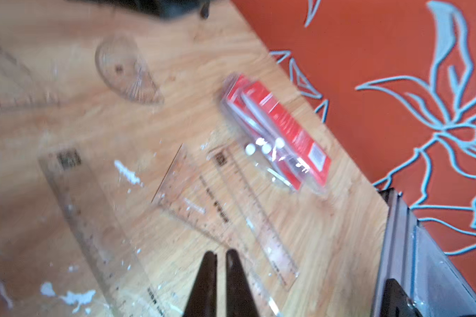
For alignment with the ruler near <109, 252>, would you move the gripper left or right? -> left
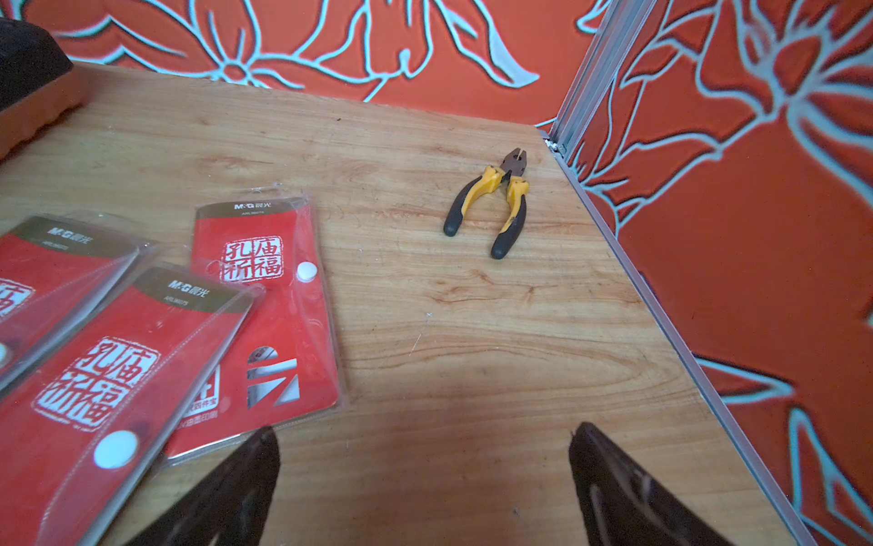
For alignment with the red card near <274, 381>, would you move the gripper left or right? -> left
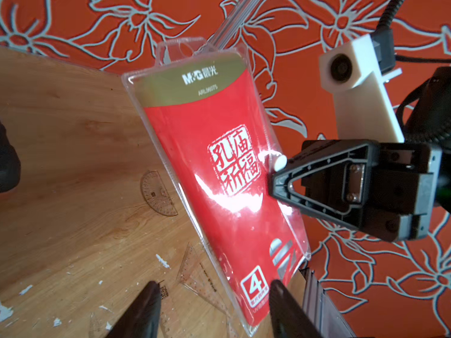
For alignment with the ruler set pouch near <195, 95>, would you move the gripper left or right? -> left
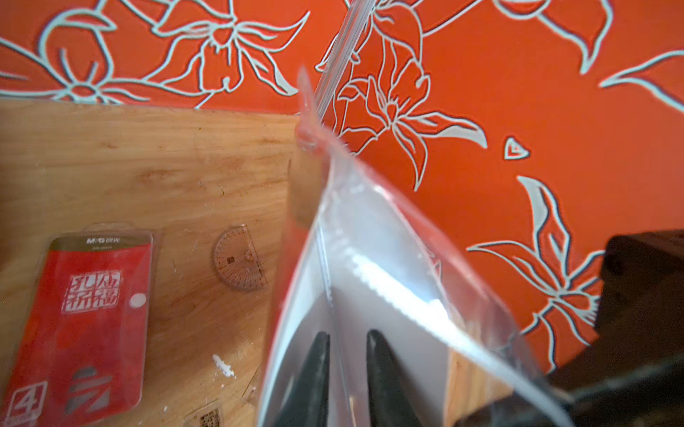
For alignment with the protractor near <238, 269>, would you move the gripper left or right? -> left
